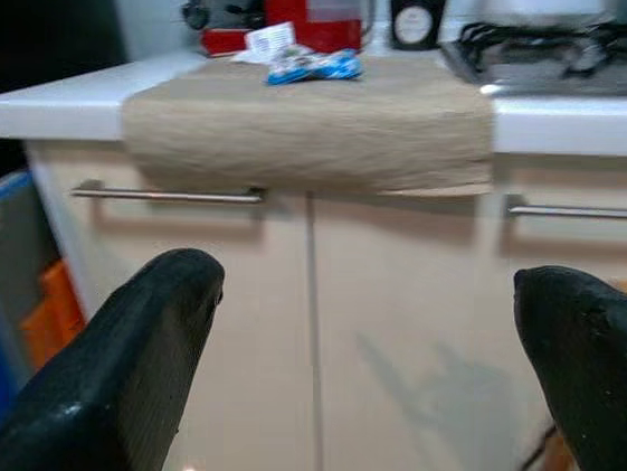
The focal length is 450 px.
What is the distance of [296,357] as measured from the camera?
579mm

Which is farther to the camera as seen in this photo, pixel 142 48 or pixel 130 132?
pixel 142 48

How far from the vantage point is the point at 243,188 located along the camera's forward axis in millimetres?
447

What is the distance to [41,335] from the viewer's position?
54.5cm

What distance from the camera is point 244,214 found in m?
0.484

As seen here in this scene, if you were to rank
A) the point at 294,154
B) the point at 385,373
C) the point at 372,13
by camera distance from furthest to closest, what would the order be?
the point at 372,13
the point at 385,373
the point at 294,154

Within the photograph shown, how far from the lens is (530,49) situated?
585 mm

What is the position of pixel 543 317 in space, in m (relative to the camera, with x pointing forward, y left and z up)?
(0.089, -0.046, -0.016)

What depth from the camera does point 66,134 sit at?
1.503 ft

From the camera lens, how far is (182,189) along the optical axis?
461 millimetres

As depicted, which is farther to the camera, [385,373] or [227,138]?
[385,373]

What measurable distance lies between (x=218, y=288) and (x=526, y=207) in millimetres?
374

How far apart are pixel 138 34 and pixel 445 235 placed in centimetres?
84.0

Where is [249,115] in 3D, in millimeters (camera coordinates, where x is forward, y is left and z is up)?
(409, 57, 107)

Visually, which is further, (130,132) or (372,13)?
(372,13)

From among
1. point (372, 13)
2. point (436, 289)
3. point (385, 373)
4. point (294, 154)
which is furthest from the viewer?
point (372, 13)

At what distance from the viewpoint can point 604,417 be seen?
7.0cm

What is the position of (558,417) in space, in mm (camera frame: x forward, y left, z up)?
(85, -47, -35)

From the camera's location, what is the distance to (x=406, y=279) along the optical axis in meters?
0.487

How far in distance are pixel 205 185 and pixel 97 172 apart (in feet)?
0.421

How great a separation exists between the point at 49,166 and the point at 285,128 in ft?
0.900

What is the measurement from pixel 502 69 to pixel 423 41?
39.4 cm

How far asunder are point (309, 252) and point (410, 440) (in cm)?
32.4
